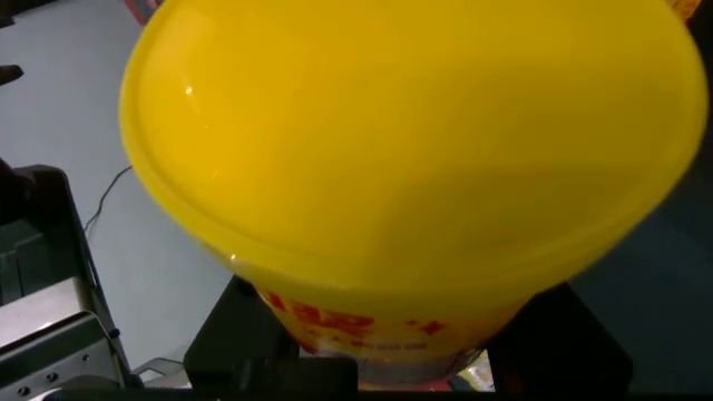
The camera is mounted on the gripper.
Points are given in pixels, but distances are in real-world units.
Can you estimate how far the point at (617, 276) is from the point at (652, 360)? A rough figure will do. Approximately 53 mm
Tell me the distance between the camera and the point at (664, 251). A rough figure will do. Approximately 254 mm
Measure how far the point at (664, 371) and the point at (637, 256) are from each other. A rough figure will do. Approximately 75 mm
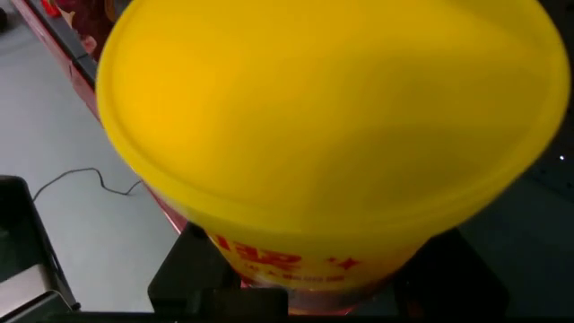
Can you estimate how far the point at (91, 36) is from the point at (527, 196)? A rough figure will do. Approximately 545 mm
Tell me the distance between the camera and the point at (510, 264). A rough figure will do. Approximately 239 mm
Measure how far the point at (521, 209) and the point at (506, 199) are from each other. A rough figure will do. Approximately 14 mm
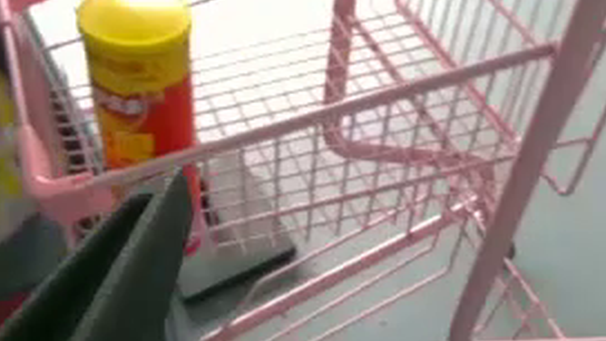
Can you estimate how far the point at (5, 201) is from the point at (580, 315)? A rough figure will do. Approximately 905 mm
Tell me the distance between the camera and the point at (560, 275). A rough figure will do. Approximately 1262 mm
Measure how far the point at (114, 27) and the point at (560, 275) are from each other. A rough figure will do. Approximately 1022 mm
